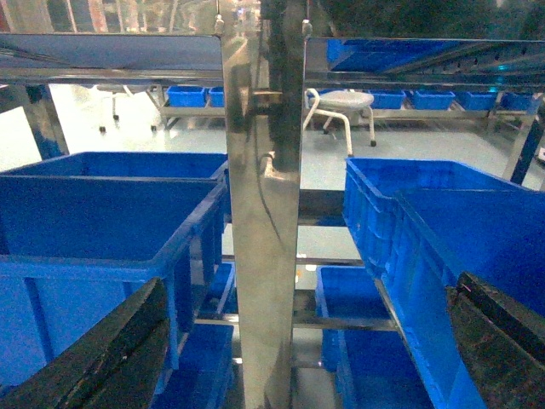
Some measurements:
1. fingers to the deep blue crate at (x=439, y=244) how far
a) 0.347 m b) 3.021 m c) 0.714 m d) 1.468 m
a
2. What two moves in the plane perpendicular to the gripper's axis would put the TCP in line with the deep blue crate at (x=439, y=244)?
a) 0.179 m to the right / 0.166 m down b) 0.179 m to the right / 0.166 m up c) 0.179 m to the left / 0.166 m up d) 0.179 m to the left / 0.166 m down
a
